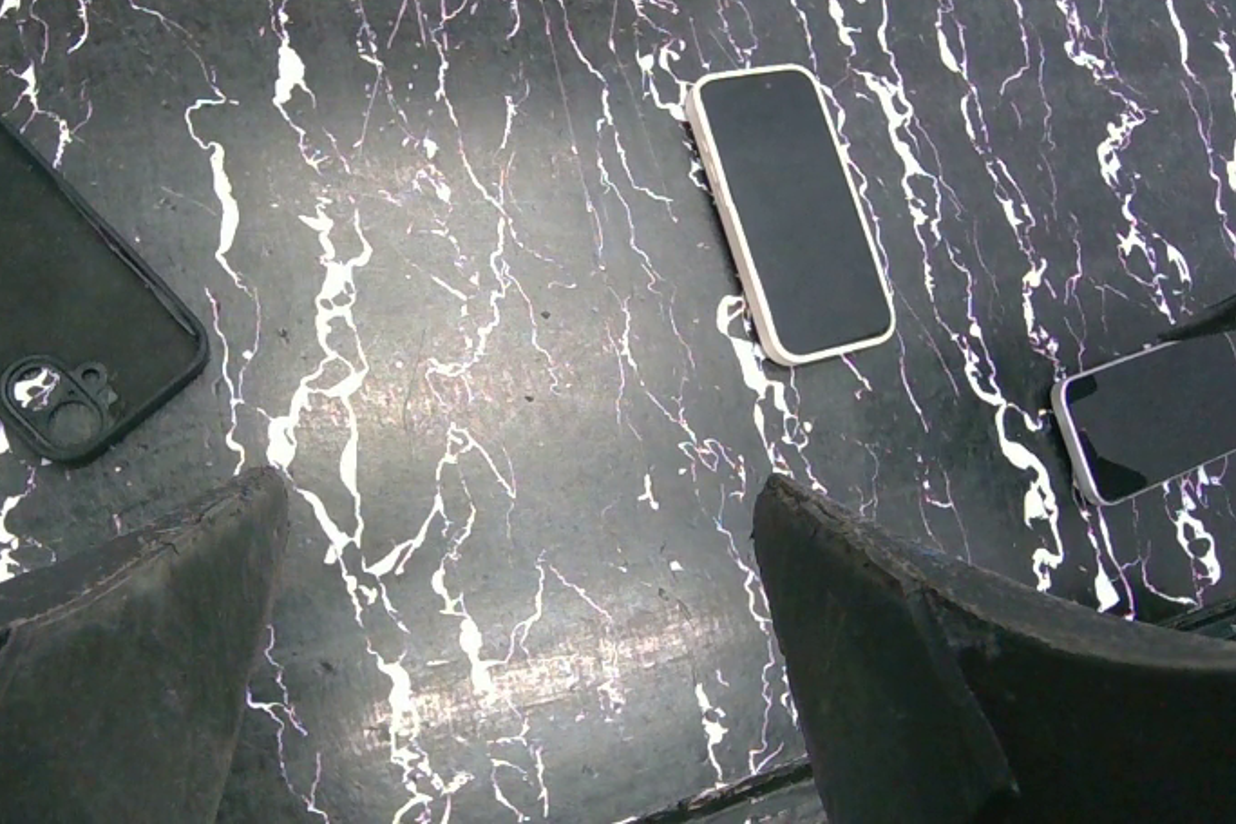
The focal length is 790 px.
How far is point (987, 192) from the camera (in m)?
0.44
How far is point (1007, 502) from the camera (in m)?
0.41
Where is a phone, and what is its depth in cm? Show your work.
Pixel: (760, 116)
Endpoints: (746, 71), (837, 354)
Size in pixels = √((837 - 746)² + (354 - 71)²) = 297 px
Physical size ≈ 15.0 cm
Depth = focal length × physical size / size in pixels = 790 × 15.0 / 297 = 39.9 cm
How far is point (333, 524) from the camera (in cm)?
31.5
